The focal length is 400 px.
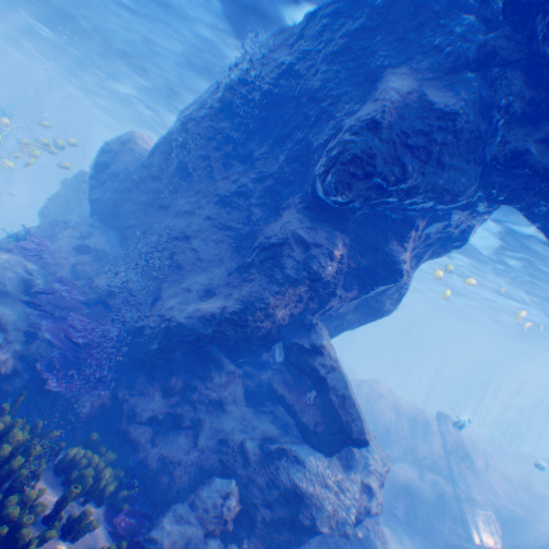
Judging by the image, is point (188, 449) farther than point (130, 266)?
No

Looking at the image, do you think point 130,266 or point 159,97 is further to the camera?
point 159,97

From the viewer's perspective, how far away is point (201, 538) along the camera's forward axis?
23.7ft

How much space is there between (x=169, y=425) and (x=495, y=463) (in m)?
20.6

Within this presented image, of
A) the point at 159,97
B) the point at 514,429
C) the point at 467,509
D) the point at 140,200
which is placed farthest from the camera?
the point at 514,429

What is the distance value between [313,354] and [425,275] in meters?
31.1

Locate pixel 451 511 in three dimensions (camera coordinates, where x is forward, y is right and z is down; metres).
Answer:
(16.55, 7.54, 10.06)

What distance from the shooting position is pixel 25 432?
6607 millimetres

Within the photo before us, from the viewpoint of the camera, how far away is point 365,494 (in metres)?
9.43

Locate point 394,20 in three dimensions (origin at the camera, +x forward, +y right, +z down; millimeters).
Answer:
(8830, 2696, -5651)

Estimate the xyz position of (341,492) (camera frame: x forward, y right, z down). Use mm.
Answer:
(8669, 1482, 4745)

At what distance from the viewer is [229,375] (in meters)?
9.82

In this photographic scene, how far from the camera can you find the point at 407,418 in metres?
21.1

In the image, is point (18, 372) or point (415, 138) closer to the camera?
point (415, 138)

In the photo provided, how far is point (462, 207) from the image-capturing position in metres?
9.63

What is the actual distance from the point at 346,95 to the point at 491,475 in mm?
21515

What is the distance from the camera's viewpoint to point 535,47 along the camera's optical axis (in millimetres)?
6541

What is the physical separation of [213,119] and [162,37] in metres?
8.13

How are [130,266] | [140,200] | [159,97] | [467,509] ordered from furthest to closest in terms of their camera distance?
[159,97] > [467,509] > [140,200] > [130,266]

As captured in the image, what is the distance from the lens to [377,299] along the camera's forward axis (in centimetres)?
1252

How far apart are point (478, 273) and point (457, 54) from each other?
862 inches

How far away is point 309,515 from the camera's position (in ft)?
26.8

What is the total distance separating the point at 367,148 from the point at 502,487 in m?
21.7
